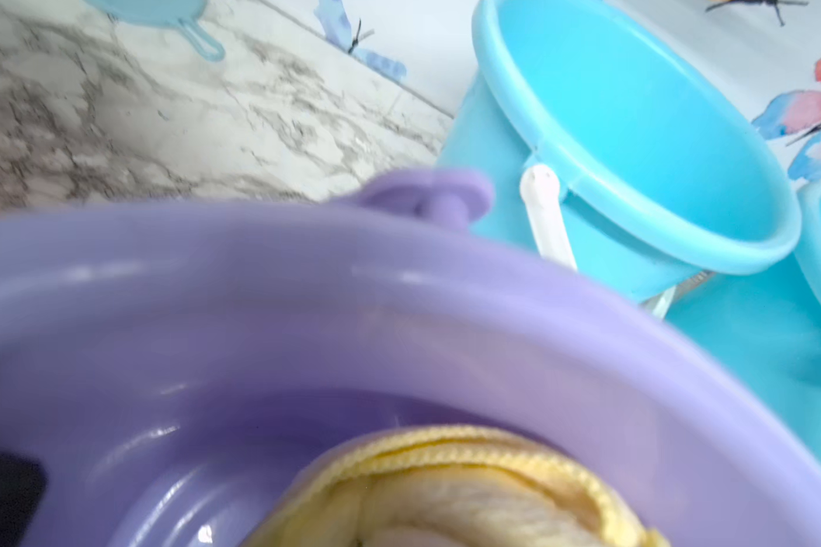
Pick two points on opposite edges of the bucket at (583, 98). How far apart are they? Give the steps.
True size ≈ 18.9 cm
Edge pixels: (471, 85), (799, 226)
Size in pixels = √((799 − 471)² + (226 − 85)²) = 357 px
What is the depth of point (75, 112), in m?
0.310
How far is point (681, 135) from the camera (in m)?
0.286
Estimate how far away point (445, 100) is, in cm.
50.3
